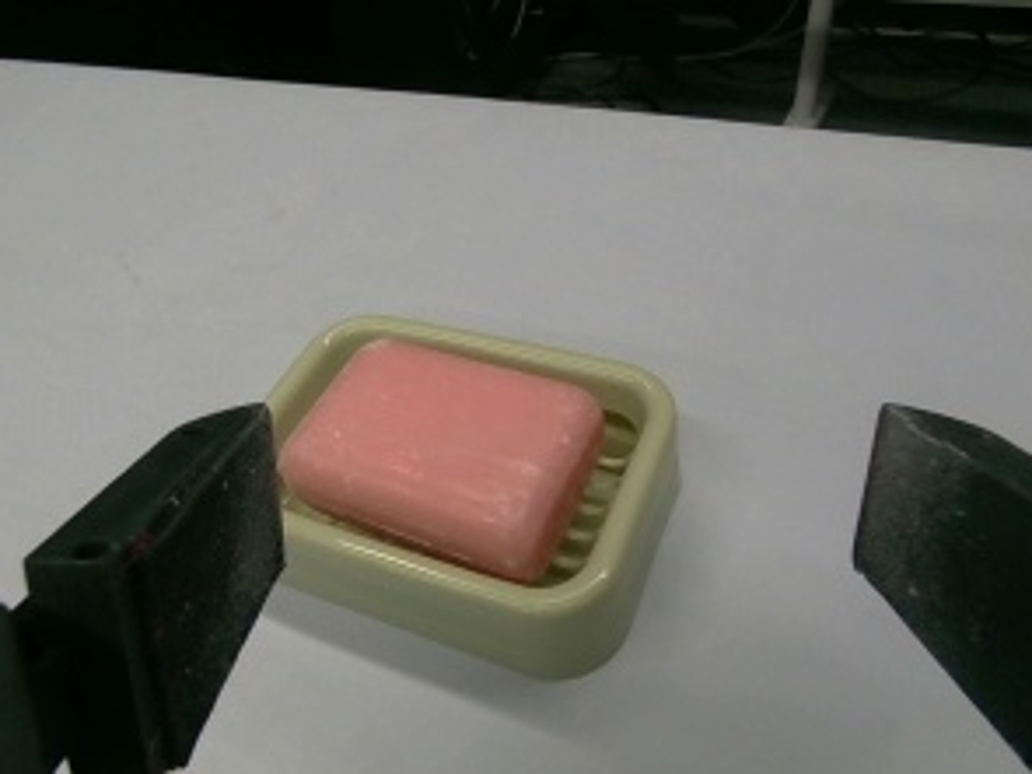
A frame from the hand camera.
How long is the pink soap bar at its longest point (millimeters)? Number only.

78

Width of the pink soap bar greater than 30 millimeters? (yes/no)

Yes.

